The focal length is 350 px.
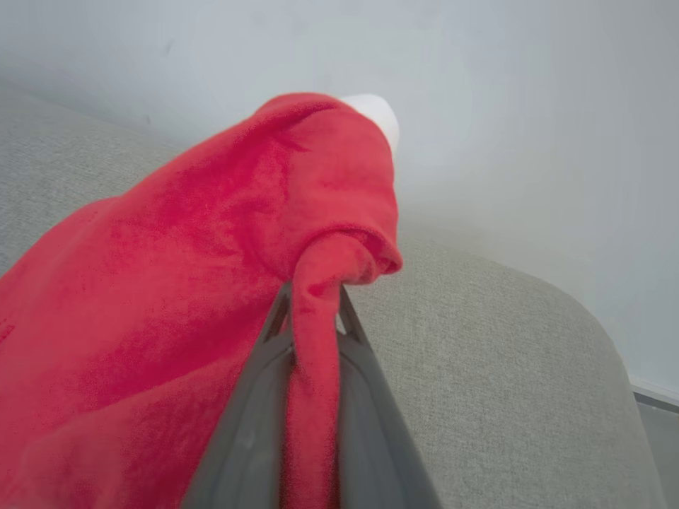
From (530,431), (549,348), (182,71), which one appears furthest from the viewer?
(182,71)

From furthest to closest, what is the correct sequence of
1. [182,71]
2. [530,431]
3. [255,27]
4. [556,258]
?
[556,258], [182,71], [255,27], [530,431]

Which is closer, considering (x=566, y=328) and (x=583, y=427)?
(x=583, y=427)

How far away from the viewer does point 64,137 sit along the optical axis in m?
0.231

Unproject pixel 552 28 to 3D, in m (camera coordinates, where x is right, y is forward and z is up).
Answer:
(0.161, 0.273, 0.171)

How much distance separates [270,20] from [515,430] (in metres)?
0.353

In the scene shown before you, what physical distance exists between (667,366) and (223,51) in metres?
0.772

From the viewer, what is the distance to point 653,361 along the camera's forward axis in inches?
21.47

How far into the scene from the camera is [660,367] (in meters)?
0.553

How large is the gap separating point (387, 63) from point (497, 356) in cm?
25.2

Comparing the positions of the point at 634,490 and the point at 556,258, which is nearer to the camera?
the point at 634,490

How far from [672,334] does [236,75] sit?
2.187 feet

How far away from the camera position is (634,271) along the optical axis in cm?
42.5

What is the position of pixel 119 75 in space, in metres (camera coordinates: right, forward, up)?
(-0.222, 0.347, 0.181)

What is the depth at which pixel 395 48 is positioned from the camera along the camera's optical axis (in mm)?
299

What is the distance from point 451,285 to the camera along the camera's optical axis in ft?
0.833

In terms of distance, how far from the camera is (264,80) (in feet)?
1.090

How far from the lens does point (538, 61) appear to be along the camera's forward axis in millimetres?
289

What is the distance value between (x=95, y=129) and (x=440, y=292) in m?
0.274

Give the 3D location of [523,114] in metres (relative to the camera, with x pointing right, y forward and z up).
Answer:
(0.163, 0.320, 0.125)

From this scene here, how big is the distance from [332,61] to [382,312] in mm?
230

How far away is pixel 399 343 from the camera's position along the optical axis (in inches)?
8.06

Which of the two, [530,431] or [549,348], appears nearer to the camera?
[530,431]
